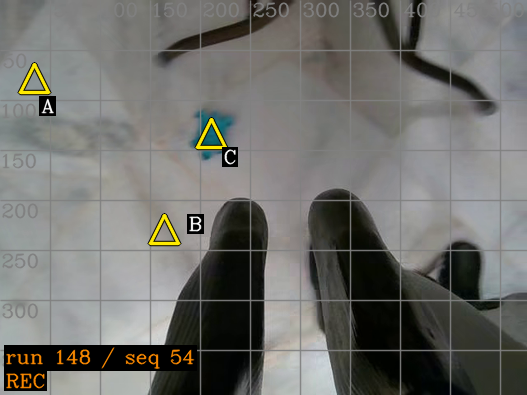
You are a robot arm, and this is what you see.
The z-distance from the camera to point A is 70.0 centimeters.
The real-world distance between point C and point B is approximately 20.4 centimeters.
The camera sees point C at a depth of 63.5 centimeters.
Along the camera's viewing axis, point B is 64.0 centimeters out.
